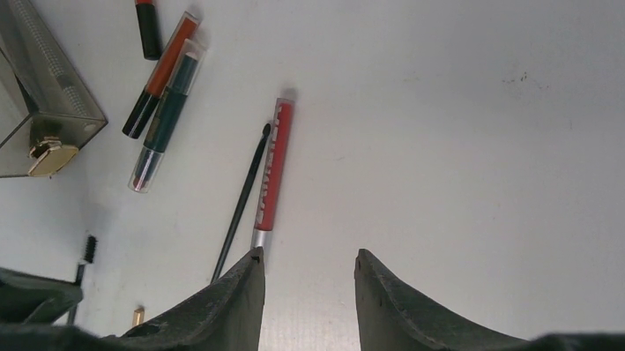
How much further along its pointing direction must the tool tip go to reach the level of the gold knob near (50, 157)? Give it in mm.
~131 millimeters.
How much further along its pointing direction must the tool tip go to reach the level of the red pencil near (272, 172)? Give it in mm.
~108 millimeters.
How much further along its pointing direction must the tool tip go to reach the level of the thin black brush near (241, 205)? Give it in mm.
~101 millimeters.
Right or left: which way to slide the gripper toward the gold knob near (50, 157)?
Left.
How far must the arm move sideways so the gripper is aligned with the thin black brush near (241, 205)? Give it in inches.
2.0 inches to the left.
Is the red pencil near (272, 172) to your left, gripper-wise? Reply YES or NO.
YES.
